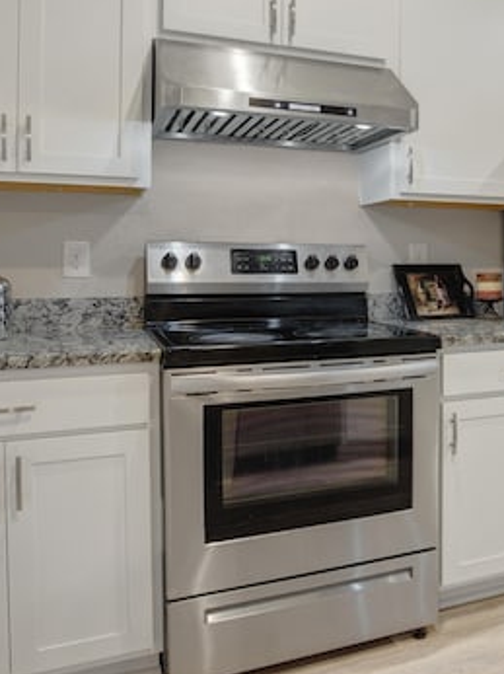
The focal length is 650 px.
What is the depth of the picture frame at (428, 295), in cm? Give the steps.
Edges: (398, 290), (474, 290)
Actual size: about 31.9 cm
Size in pixels = 474 - 398 = 76 px
Distance from the camera = focal length * actual size / size in pixels = 650 * 31.9 / 76 = 272.8 cm
